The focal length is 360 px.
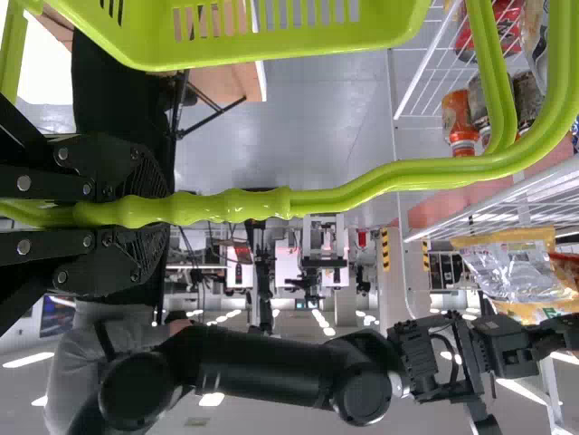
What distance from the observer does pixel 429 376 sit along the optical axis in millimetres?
445

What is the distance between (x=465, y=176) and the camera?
17.7 centimetres

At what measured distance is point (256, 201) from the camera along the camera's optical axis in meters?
0.164

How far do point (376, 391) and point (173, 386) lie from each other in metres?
0.235

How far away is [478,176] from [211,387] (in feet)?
1.239

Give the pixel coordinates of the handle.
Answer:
[241,205]

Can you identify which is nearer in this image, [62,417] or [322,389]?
[322,389]

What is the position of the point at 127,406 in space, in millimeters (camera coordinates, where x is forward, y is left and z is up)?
(379, 174, -208)

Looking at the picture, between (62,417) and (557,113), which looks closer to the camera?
(557,113)

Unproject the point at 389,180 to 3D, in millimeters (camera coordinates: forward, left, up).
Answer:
(181, -51, 17)

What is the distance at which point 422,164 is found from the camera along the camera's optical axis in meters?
0.179

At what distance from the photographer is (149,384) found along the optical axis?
1.287 ft

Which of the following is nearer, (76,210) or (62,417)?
(76,210)

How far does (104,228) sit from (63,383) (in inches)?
46.92

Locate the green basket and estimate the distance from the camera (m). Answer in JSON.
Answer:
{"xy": [298, 49], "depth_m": 0.337}

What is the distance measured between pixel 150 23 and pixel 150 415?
1.341 ft

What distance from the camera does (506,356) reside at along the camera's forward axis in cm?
42.4

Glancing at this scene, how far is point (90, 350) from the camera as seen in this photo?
1.124 metres

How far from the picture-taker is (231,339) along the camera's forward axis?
1.448 feet
